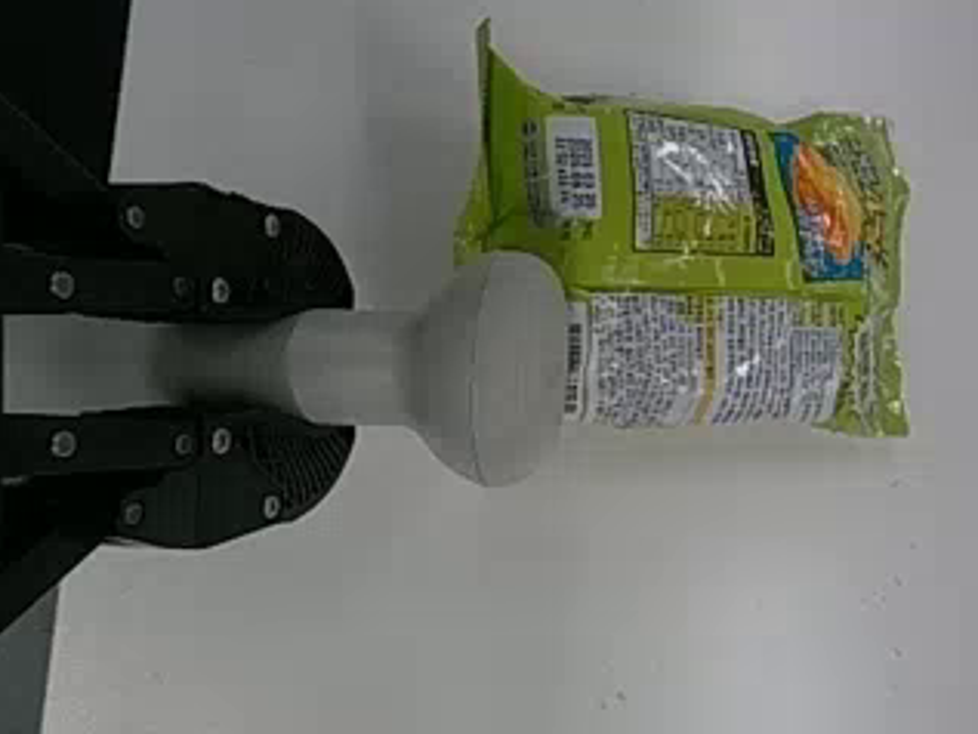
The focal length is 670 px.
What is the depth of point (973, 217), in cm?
40.9
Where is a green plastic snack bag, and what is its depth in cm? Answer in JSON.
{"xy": [708, 217], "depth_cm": 27.1}
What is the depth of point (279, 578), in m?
0.256
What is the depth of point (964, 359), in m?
0.394
